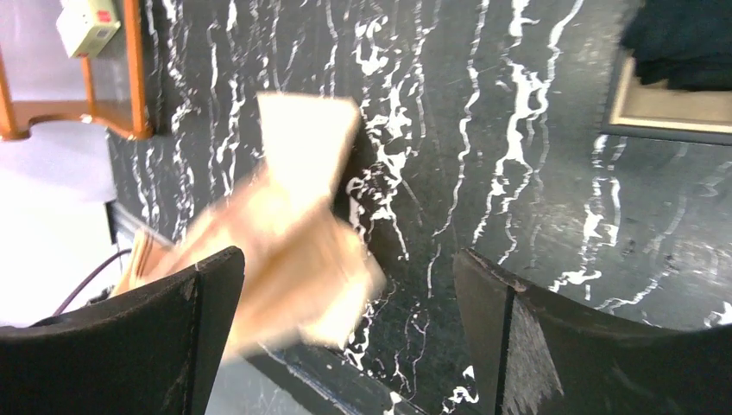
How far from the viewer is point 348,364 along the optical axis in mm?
429

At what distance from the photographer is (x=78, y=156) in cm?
67.2

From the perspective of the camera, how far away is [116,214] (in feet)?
2.445

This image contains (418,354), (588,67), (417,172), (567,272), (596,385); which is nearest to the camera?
(596,385)

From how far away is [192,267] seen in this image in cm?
11.8

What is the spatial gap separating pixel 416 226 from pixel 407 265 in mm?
41

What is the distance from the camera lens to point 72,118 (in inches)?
21.84

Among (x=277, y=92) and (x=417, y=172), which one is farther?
(x=277, y=92)

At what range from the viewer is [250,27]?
386mm

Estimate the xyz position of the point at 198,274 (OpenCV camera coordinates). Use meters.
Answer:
(-0.050, 0.019, 0.111)

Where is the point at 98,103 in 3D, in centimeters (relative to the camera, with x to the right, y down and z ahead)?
(-44.8, -18.0, 61.9)

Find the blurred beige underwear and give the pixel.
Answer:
[293, 225]

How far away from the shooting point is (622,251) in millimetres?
237

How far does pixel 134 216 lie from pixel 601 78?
29.52 inches

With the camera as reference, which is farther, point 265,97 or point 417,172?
point 265,97

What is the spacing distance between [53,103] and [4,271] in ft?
1.036

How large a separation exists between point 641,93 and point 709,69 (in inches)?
2.03

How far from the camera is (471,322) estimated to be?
0.126m
